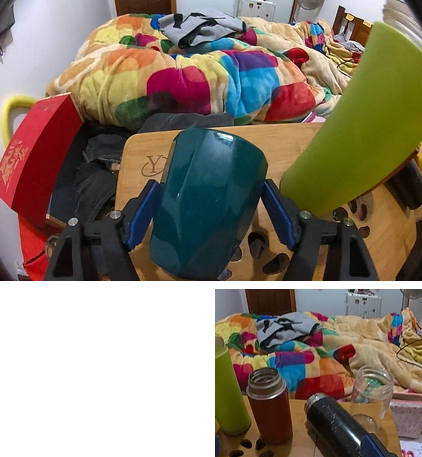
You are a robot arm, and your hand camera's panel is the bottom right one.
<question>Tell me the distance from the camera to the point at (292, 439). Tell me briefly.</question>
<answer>Looks like 10.8 inches.</answer>
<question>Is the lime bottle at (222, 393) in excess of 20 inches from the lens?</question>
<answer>no</answer>
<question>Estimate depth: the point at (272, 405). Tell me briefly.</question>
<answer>Approximately 8.5 inches.</answer>
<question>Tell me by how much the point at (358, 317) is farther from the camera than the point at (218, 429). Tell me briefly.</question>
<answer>34.2 inches more distance.</answer>
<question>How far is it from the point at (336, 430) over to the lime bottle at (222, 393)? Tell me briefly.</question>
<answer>Straight line: 7.1 inches.</answer>
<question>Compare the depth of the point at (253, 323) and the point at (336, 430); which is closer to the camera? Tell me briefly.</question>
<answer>The point at (336, 430) is closest.</answer>
